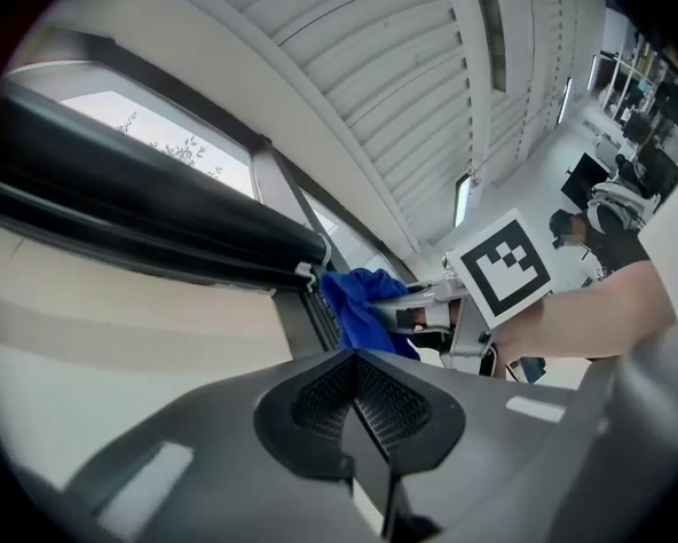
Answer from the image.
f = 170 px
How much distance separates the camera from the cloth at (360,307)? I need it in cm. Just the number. 16.5
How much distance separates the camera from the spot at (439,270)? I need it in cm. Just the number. 274.2
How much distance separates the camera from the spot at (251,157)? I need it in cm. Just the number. 66.1
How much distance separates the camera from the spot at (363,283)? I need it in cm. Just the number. 17.9
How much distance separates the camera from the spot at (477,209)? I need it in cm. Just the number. 276.2
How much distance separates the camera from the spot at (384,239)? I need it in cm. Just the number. 205.5
